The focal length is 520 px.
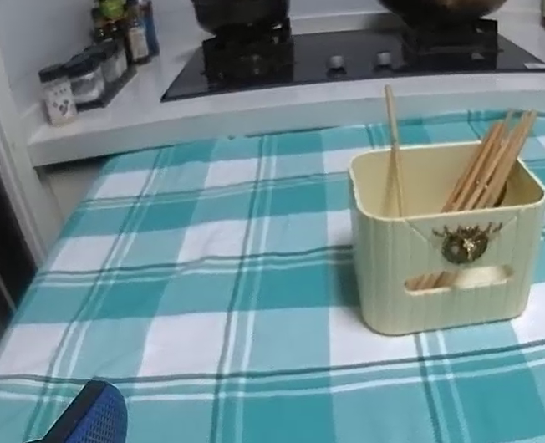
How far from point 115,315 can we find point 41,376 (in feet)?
0.345

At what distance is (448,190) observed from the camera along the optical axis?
1.646 feet

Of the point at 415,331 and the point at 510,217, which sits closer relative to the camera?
the point at 510,217

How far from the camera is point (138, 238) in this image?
646 millimetres

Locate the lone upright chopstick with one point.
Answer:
[394,147]

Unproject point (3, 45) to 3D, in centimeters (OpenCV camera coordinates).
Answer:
(-48.6, -31.1, 79.3)

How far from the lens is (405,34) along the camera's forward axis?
1.093m

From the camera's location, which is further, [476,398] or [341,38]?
[341,38]

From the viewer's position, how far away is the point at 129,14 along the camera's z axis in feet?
3.901

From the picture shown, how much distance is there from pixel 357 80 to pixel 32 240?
2.201 feet

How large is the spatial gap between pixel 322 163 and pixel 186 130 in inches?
9.93

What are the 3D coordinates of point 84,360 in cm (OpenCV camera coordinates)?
(-18.7, 13.3, 47.0)

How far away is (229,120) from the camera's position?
2.775 feet

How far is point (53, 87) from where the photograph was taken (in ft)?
2.884

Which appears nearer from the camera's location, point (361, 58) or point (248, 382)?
point (248, 382)

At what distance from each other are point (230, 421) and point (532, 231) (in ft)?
0.960

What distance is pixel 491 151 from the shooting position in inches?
18.40

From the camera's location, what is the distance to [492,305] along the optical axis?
0.426 m
